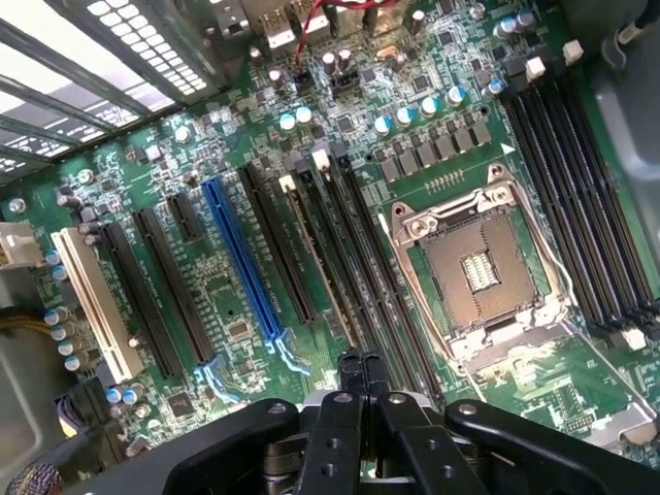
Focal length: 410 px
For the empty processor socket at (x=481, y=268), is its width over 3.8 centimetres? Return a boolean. true
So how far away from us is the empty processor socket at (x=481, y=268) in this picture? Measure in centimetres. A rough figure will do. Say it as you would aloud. twenty-two centimetres
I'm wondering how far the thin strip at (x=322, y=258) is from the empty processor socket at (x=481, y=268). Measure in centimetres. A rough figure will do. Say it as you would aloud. nine centimetres
